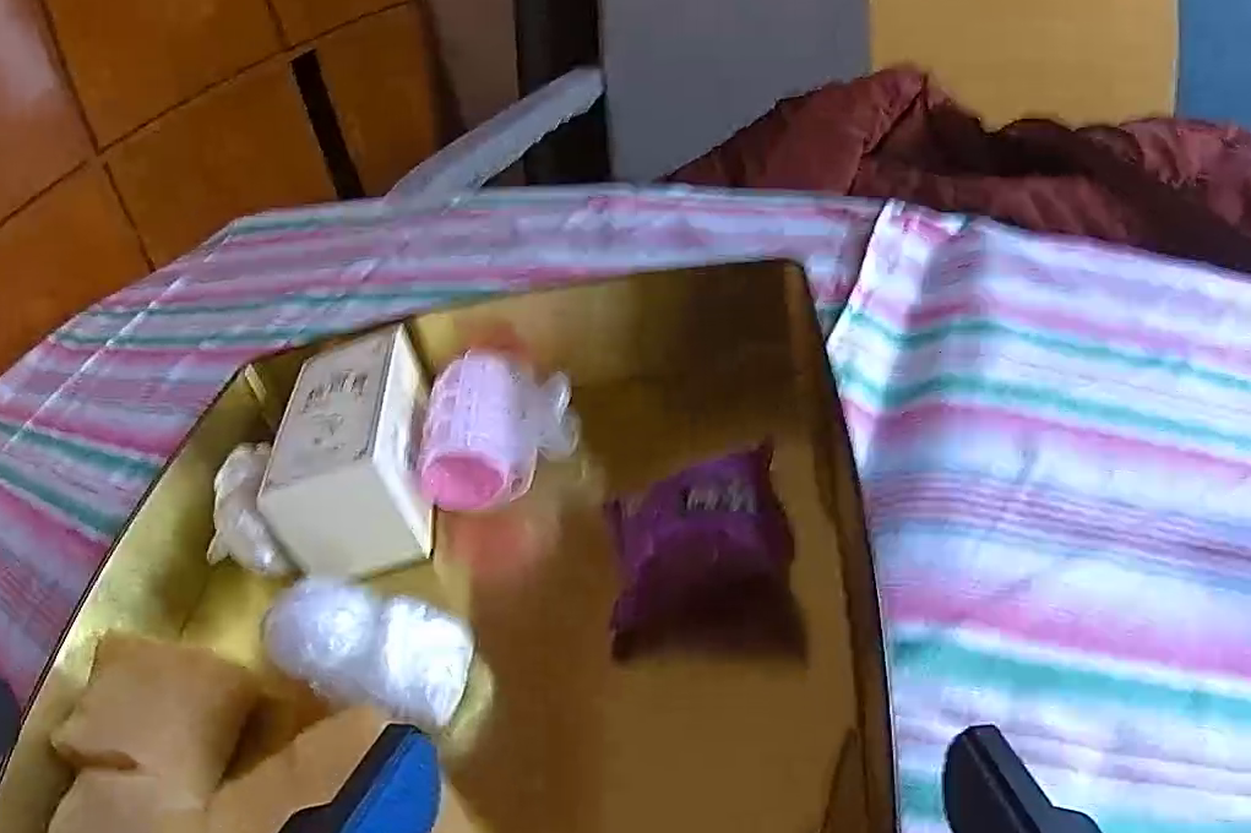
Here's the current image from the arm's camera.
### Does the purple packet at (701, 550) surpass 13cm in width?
No.

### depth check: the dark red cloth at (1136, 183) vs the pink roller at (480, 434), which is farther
dark red cloth

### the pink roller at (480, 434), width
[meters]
0.061

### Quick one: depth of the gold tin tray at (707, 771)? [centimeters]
20.2

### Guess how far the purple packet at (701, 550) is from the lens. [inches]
8.7

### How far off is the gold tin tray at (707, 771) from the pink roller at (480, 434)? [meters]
0.153

